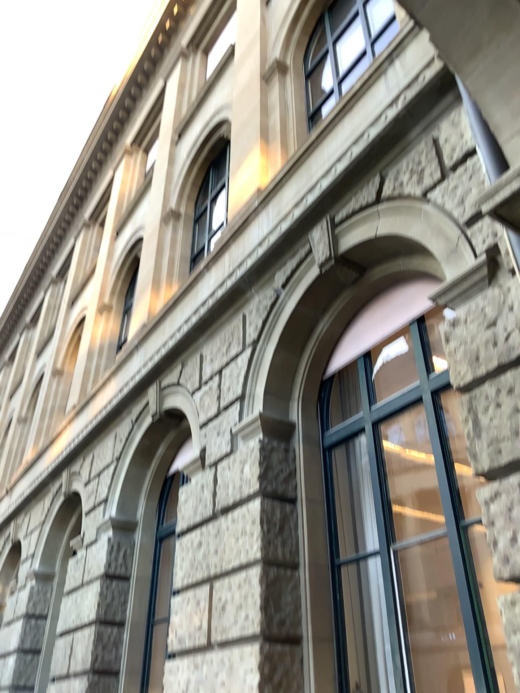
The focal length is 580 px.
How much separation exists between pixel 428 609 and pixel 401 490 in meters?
0.82

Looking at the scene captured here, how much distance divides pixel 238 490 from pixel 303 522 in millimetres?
659

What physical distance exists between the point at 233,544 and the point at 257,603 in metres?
0.58

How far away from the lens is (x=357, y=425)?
15.7 ft

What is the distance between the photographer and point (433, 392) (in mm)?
4012

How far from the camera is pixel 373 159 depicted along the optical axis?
4.71m

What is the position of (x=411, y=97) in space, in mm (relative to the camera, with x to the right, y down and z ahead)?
(1126, -1784, 4246)

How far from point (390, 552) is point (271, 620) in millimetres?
975

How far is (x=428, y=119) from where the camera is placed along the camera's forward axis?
165 inches

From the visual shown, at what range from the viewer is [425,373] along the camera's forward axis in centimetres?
423

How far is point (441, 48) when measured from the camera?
2645 mm

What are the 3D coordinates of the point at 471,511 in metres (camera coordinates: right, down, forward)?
(1.08, 0.88, 2.94)

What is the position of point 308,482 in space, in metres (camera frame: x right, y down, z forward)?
(0.41, 1.18, 4.77)

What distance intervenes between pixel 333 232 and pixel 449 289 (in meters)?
1.64

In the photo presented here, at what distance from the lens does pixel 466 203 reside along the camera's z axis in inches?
142

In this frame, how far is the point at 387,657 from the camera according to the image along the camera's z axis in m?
3.84

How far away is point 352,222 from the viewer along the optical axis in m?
4.74

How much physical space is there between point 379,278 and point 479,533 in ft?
8.06
